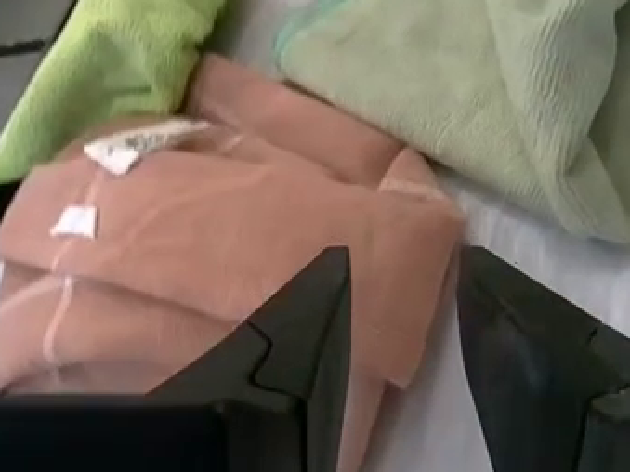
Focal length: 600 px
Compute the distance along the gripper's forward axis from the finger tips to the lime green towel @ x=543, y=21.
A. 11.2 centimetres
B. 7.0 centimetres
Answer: A
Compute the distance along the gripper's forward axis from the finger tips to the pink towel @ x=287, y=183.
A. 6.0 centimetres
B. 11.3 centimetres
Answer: B
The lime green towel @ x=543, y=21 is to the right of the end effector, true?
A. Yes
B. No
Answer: A
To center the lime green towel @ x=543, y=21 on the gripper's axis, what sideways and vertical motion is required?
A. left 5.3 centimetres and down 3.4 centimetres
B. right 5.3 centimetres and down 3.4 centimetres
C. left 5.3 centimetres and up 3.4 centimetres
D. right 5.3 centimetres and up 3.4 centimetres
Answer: D
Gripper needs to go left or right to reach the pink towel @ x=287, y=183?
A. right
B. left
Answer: B
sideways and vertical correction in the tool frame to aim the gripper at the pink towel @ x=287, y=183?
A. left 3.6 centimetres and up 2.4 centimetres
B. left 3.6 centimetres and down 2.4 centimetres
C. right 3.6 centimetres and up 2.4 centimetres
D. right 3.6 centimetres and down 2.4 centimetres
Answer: B
